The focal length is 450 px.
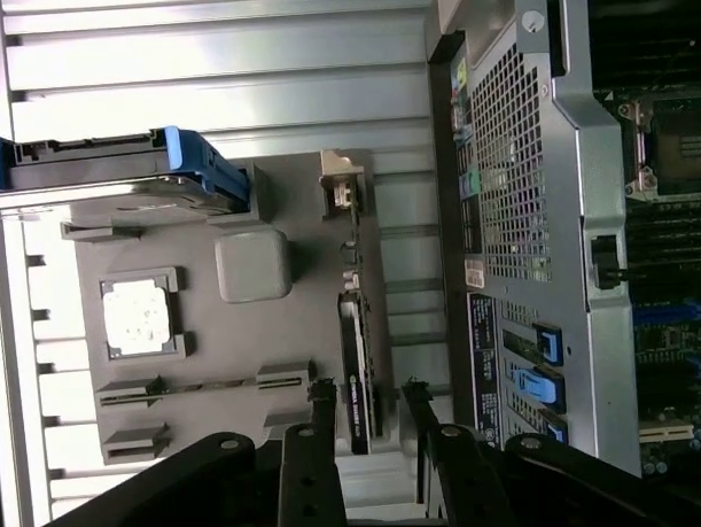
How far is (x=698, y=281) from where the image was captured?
12.56 inches

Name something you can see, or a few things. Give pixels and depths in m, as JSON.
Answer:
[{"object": "grey holder", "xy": [231, 350], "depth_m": 0.322}]

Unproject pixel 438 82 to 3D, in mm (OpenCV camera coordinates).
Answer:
(61, -125, 312)

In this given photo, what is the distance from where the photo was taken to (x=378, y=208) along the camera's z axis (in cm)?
33.1

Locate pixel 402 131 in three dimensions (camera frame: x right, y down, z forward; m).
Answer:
(0.038, -0.096, 0.329)

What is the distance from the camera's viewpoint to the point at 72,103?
12.81 inches

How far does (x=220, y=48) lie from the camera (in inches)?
12.81

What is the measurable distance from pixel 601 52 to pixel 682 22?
0.06 meters

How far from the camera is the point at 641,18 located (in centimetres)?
31.3

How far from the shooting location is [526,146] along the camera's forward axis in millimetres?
206

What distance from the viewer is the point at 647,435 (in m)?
0.31

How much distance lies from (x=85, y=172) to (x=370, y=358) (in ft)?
0.58

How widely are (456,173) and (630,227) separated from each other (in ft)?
0.42

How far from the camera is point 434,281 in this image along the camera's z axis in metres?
0.33

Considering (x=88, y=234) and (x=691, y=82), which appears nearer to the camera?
(x=88, y=234)

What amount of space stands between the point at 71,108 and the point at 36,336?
170 mm

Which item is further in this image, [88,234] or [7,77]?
[7,77]

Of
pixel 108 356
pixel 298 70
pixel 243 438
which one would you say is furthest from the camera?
pixel 298 70
